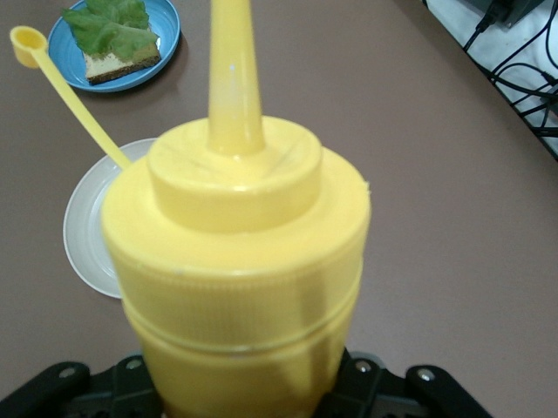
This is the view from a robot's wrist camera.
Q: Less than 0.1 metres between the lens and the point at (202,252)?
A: Yes.
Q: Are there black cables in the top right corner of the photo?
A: Yes, there are.
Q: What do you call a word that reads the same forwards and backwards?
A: A palindrome
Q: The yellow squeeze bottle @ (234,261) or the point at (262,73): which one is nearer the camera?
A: yellow squeeze bottle @ (234,261)
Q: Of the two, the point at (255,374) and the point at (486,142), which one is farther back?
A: point at (486,142)
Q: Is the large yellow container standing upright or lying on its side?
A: Standing upright
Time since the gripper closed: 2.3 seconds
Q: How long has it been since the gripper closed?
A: It has been 2.3 seconds since the gripper closed.
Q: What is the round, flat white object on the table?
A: A plate
